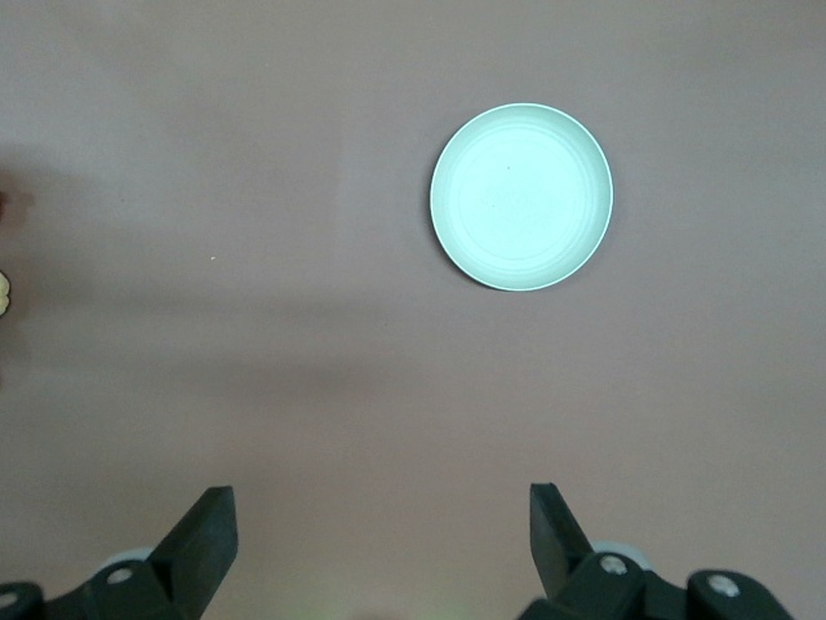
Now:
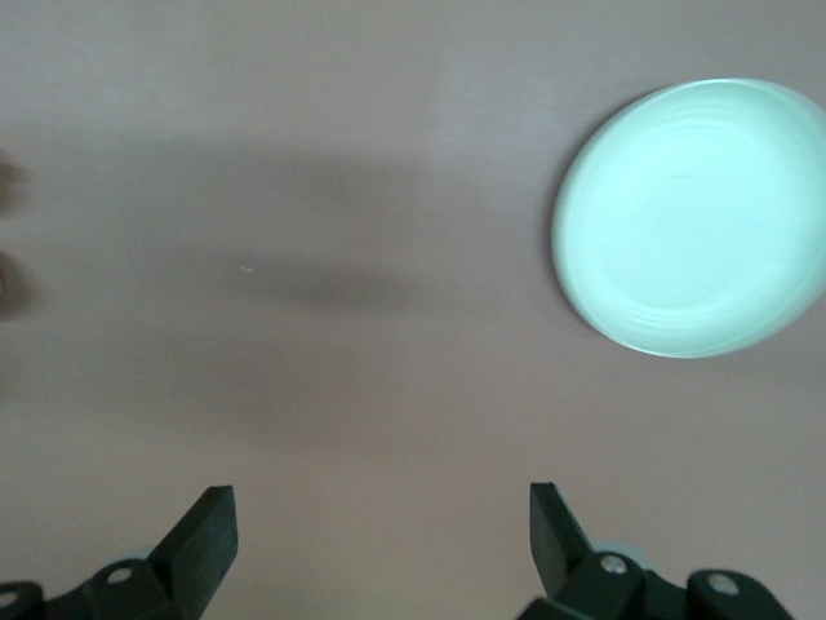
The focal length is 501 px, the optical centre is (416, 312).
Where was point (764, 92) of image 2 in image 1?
[554, 109]
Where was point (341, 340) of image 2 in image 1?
[289, 302]
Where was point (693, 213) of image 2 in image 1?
[526, 189]
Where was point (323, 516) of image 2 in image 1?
[282, 455]
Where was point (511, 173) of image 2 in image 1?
[400, 171]
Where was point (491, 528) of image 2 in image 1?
[418, 450]
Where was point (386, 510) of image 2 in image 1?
[333, 443]
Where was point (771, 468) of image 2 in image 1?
[616, 373]
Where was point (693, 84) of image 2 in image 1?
[508, 105]
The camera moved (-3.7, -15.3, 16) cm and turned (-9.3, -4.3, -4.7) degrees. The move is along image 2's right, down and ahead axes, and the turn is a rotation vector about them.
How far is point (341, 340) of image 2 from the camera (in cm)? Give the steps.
Match in image 1: (289, 302)
Lens distortion: small
Without the rotation = (289, 302) rotated by (9.3, 4.3, 4.7) degrees = (331, 212)
Shift in y = 212 - 340 = -128 px
Pixels from centre = 212 - 312 = -100 px
Depth = (focal length · move down - pixels from centre · move ahead) / shift = (501 · (-15.3) - (-100) · 16) / (-128) = (-7665.3 - (-1600)) / (-128) = -6065.3 / (-128) = 47.4 cm
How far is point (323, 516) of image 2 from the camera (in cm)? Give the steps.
Match in image 1: (282, 455)
Lens distortion: small
Without the rotation = (282, 455) rotated by (9.3, 4.3, 4.7) degrees = (318, 359)
Shift in y = 359 - 516 = -157 px
Pixels from centre = 359 - 312 = 47 px
Depth = (focal length · move down - pixels from centre · move ahead) / shift = (501 · (-15.3) - 47 · 16) / (-157) = (-7665.3 - 752) / (-157) = -8417.3 / (-157) = 53.6 cm
